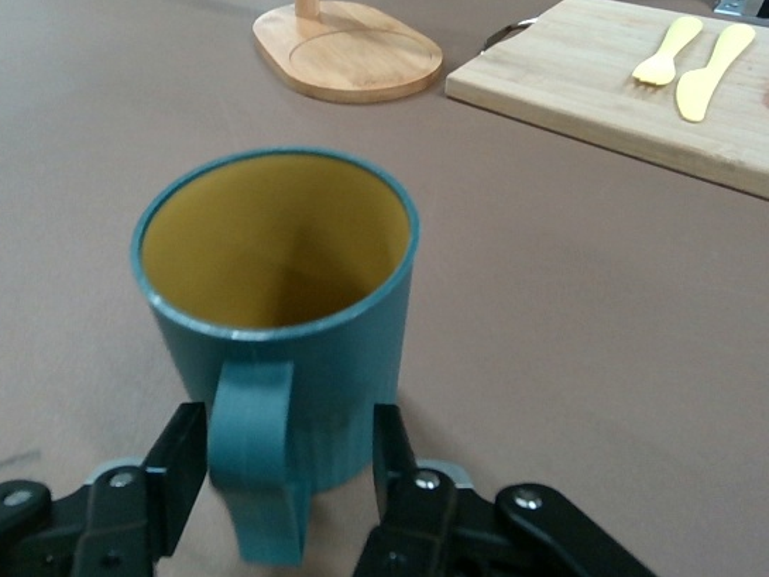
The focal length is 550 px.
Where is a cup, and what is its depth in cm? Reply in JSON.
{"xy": [275, 268], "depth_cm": 21.5}
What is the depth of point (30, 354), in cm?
25.0
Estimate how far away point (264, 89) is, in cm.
44.5
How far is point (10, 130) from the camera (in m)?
0.41
